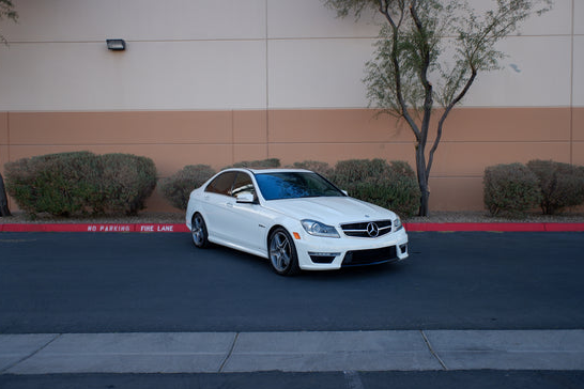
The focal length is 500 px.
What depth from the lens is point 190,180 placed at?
39.4 feet

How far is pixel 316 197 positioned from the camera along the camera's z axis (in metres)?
7.75

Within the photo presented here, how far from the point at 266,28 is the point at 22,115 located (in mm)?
7295

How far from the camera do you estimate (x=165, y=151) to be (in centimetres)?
1403

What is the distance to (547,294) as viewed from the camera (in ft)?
19.5

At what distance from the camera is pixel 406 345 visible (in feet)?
14.5

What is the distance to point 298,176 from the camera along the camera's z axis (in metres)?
8.39

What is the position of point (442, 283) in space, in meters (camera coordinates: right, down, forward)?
(1.95, 1.16, 6.46)

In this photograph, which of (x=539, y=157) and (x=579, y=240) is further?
(x=539, y=157)

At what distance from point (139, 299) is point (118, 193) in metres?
6.42

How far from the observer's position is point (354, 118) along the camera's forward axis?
13745 millimetres

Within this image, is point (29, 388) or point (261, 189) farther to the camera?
point (261, 189)

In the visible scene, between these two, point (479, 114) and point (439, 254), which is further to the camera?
point (479, 114)

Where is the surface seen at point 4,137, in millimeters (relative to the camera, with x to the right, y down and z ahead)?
(-8124, -1621, 14169)

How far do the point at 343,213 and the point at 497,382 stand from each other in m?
3.40

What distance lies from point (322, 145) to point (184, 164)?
153 inches

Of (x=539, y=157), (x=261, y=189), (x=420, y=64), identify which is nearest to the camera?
(x=261, y=189)

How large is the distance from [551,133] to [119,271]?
11752mm

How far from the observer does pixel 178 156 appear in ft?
46.0

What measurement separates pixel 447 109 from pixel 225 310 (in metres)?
8.61

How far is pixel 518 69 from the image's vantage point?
44.2 ft

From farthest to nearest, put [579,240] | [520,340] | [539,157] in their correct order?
[539,157]
[579,240]
[520,340]

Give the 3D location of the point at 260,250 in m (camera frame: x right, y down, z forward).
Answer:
(-0.46, 0.81, 7.26)
